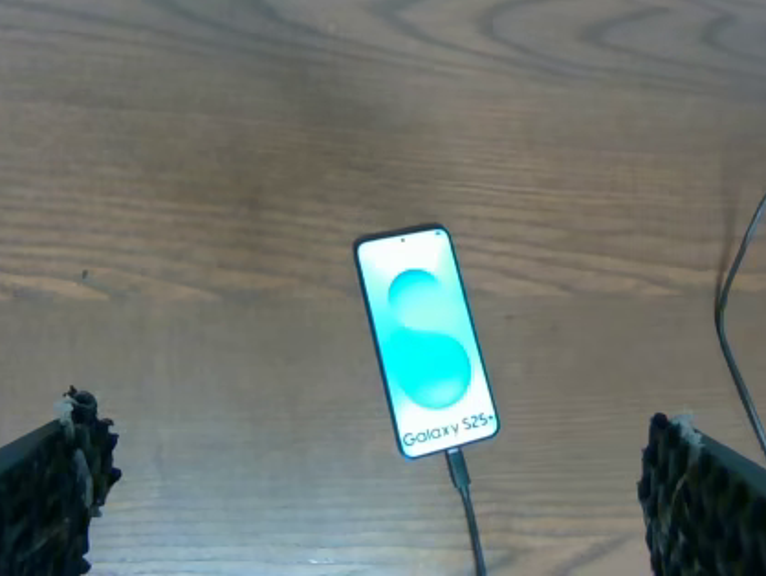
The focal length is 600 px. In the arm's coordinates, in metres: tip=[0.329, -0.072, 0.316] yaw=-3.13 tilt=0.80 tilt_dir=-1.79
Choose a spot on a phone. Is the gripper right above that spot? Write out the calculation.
Phone: at (438, 391)
Going straight down, the gripper lands at: (264, 444)
Offset right in the picture ≈ 0.117 m
Offset up in the picture ≈ 0.037 m
Picture right, in the arm's axes = (cos(yaw), sin(yaw)) = (cos(-3.13), sin(-3.13)) = (-1.000, -0.012)
Picture up, in the arm's axes = (-sin(yaw), cos(yaw)) = (0.012, -1.000)
Move = offset right · picture right + offset up · picture up = 0.117 · (-1.000, -0.012) + 0.037 · (0.012, -1.000) = (-0.117, -0.038) m
Goal = tip + move = (0.329, -0.072) + (-0.117, -0.038) = (0.212, -0.110) m
Distance to move = √((-0.117)² + (-0.038)²) = 0.123 m
Lined up (within 0.02 m)? 0.123 ≥ 0.02, so no
